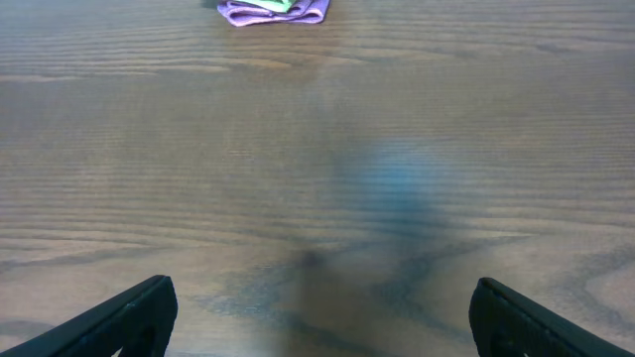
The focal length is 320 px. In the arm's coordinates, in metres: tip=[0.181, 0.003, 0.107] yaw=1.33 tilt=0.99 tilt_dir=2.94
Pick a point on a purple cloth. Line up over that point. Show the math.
Purple cloth: pixel (252, 16)
Spot straight below the gripper: (329, 332)
Offset right in the image ≈ -0.079 m
Offset up in the image ≈ 0.303 m
Image right, in the arm's axes = (cos(yaw), sin(yaw)) = (cos(1.33), sin(1.33)) = (0.238, 0.971)
Image up, in the arm's axes = (-sin(yaw), cos(yaw)) = (-0.971, 0.238)
Move = offset right * image right + offset up * image up = -0.079 * (0.238, 0.971) + 0.303 * (-0.971, 0.238) = (-0.313, -0.005) m
Target = tip + move = (0.181, 0.003) + (-0.313, -0.005) = (-0.132, -0.002) m
Length of the move = sqrt((-0.313)^2 + (-0.005)^2) = 0.313 m
Lined up before the move (within 0.02 m)? 0.313 >= 0.02, so no
